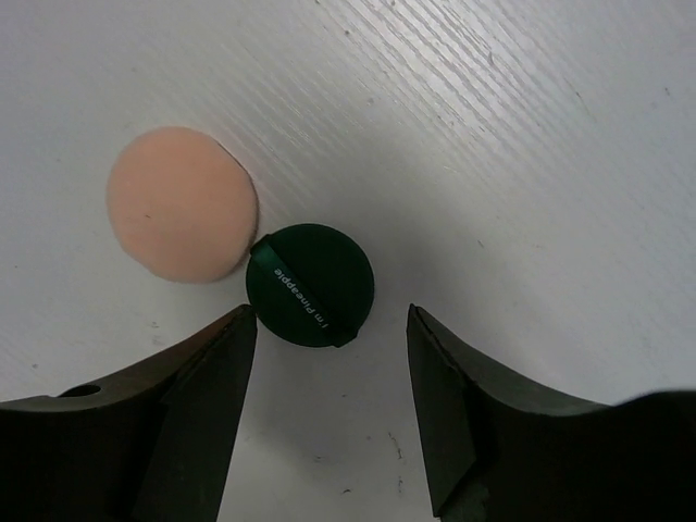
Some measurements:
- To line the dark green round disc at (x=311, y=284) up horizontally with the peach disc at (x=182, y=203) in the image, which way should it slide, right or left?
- Left
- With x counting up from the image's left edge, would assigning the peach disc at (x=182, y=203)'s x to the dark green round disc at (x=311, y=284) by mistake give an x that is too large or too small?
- Too small
